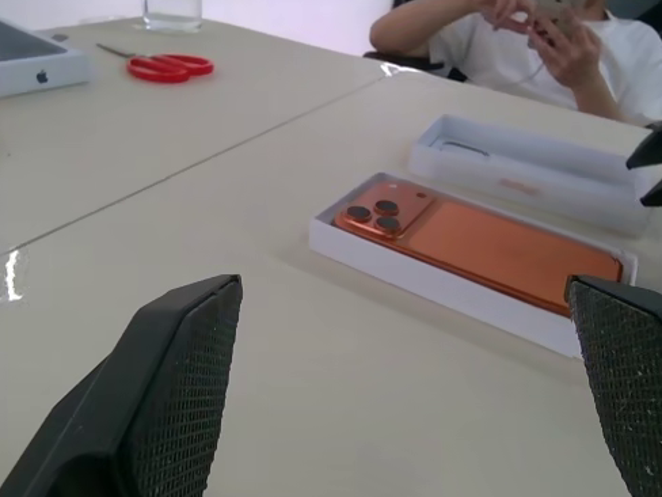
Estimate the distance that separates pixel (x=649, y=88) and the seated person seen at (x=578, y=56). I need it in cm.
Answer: about 31.4 cm
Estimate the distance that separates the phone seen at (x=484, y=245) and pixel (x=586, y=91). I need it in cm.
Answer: about 71.0 cm
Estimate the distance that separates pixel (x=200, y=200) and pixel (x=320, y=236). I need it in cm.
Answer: about 9.4 cm
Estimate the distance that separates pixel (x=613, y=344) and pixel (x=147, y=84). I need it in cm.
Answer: about 54.4 cm
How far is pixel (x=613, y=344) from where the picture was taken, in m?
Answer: about 0.085 m
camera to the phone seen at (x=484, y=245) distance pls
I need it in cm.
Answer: about 30.8 cm
